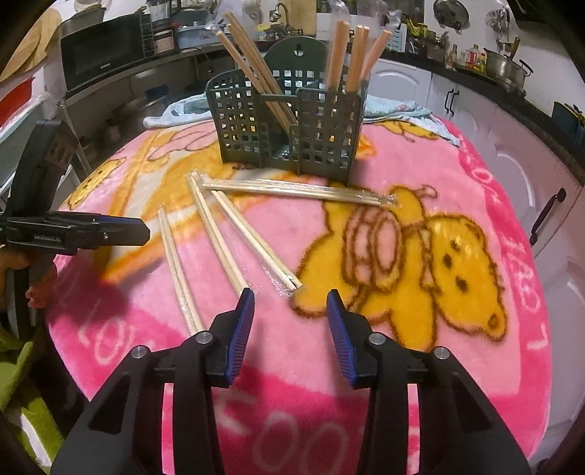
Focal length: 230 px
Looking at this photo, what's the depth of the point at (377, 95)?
Roughly 42.4 inches from the viewpoint.
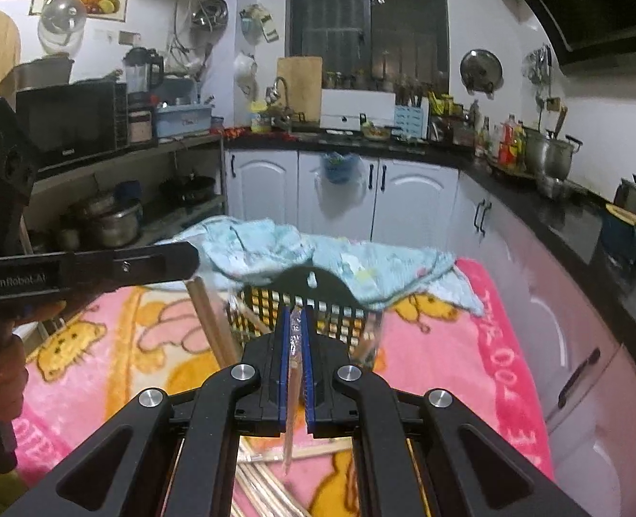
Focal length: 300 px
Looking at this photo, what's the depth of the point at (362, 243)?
Roughly 29.7 inches from the viewpoint.
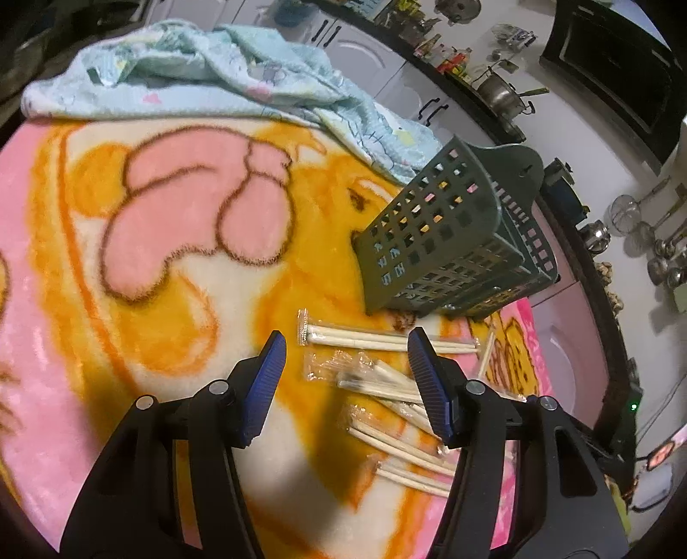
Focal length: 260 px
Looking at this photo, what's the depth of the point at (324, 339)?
Roughly 6.1 inches from the viewpoint.
